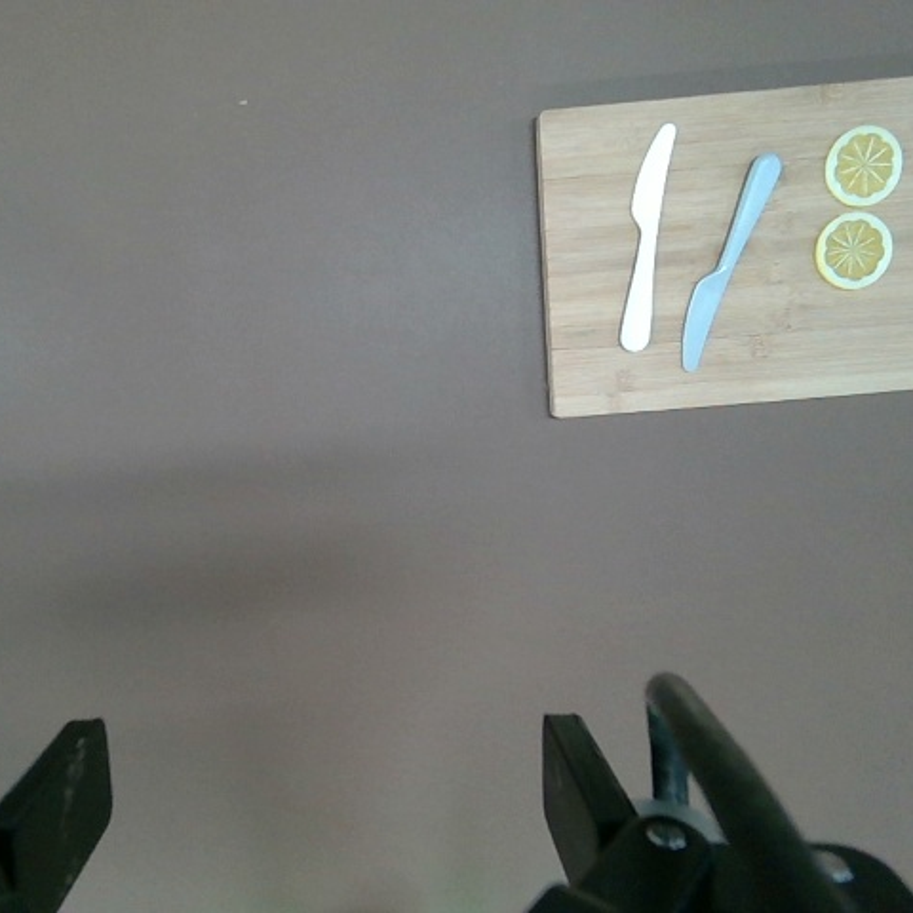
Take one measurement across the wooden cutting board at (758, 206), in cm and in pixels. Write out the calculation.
Actual size ≈ 23.9 cm
Edge pixels: (750, 91), (774, 400)
Size in the image = √((774 - 750)² + (400 - 91)²) = 310 px
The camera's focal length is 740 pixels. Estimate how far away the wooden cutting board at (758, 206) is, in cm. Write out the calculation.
Depth = focal length · actual size / size in the image = 740 · 23.9 / 310 = 57.1 cm
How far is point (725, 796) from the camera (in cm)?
9.2
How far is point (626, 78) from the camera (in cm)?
56.7
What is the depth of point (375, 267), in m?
0.592
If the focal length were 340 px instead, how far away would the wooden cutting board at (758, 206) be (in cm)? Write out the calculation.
Depth = focal length · actual size / size in the image = 340 · 23.9 / 310 = 26.2 cm
